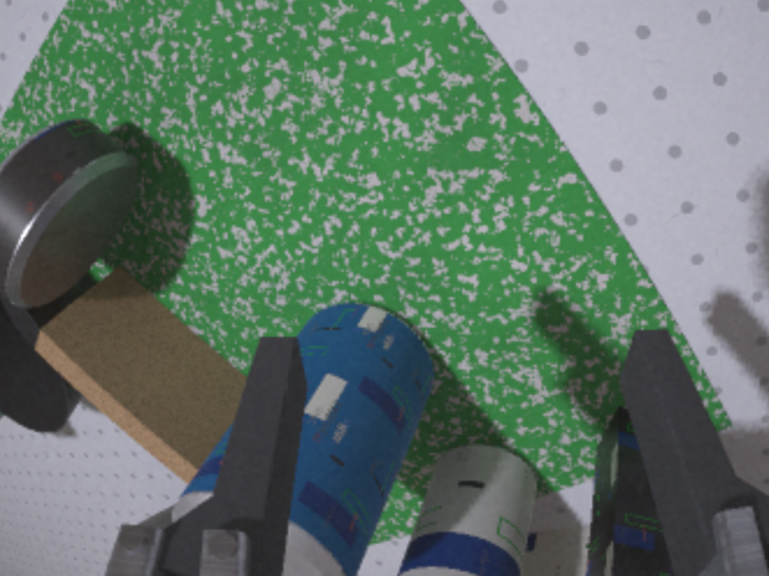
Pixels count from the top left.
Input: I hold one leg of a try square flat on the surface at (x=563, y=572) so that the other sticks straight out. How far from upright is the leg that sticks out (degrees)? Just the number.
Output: 90
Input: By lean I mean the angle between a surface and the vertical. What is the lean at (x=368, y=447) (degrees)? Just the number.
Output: 0
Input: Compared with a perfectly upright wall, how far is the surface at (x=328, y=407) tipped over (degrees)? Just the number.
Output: 0
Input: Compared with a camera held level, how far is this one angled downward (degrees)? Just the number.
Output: 54
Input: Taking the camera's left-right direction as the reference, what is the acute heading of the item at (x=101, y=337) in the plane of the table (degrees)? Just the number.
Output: 38
